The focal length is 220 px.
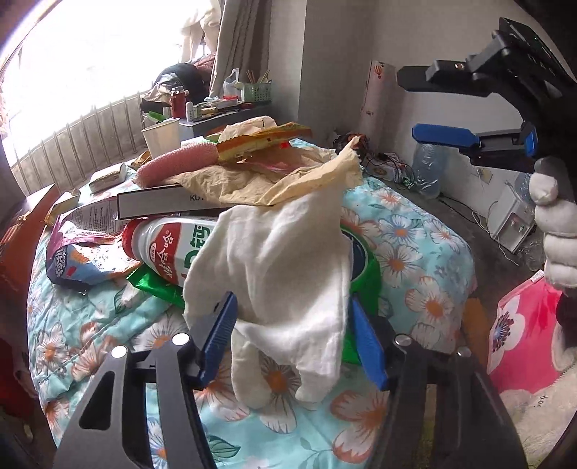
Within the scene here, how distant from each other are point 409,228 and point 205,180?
0.843 ft

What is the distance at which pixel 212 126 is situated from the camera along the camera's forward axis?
0.93 meters

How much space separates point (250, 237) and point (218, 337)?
2.47 inches

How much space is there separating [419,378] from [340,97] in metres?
1.64

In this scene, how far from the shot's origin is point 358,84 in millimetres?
1223

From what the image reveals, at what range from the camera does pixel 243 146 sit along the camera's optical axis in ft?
0.62

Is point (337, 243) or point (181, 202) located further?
point (181, 202)

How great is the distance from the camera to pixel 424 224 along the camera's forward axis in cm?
27.8

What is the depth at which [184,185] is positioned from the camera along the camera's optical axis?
171mm

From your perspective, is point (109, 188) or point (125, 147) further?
point (125, 147)

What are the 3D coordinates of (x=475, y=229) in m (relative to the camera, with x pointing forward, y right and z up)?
(1.095, 1.249, 0.087)

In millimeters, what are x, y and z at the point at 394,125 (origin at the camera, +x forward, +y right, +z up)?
(1335, 779, 866)

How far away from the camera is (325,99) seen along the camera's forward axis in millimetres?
1198

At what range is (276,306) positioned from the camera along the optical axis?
12.7 centimetres

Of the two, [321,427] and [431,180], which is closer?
[321,427]

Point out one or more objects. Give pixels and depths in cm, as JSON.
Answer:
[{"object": "white cloth", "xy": [274, 274], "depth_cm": 12.5}, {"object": "bottle", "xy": [166, 249], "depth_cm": 14.5}]

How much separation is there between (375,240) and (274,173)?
14.7 centimetres

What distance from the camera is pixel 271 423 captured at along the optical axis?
0.12 meters
